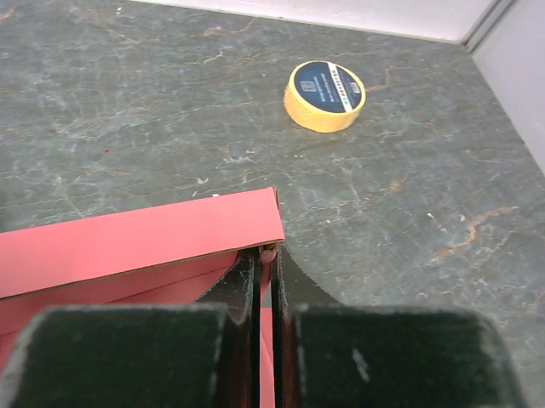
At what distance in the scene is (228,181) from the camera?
381 millimetres

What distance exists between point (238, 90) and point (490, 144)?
0.396 meters

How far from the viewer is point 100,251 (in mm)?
95

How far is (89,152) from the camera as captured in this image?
0.363 m

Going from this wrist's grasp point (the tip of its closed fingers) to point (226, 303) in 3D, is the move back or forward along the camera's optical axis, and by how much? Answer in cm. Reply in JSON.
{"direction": "back", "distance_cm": 6.9}

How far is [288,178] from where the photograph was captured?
400 millimetres

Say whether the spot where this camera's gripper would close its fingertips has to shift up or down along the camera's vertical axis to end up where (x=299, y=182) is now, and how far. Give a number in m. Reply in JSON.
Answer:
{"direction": "up", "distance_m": 0.045}

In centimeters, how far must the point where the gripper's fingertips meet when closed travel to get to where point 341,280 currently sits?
22.2

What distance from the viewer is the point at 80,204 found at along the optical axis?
0.332 metres

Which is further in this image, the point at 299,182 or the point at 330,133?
the point at 330,133

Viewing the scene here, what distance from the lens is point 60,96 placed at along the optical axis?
0.391 meters

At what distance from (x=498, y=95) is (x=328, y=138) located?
38.6 centimetres

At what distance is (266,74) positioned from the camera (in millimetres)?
485

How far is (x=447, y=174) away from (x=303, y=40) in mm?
312

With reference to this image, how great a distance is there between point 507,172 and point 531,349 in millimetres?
256

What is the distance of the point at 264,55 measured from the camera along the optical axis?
0.505 metres

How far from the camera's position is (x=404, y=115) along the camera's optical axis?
1.654 feet

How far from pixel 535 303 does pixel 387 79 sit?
1.232 ft

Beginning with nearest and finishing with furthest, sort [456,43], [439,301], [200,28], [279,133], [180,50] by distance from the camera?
[439,301], [279,133], [180,50], [200,28], [456,43]

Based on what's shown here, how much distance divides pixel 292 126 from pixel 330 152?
62mm

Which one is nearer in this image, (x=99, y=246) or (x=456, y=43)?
(x=99, y=246)

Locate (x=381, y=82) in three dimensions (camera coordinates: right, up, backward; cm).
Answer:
(17.7, 19.6, -53.2)

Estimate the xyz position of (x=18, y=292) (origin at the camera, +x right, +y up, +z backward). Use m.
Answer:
(-0.068, -0.024, -0.089)

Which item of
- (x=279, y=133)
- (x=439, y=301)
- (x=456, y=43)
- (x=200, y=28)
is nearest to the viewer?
(x=439, y=301)

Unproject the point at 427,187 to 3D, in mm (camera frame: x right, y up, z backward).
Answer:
(207, 23, -440)

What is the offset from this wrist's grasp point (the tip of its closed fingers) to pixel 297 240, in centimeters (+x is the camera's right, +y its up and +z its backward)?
(3.1, -2.1, -21.2)

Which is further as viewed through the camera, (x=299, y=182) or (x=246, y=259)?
(x=299, y=182)
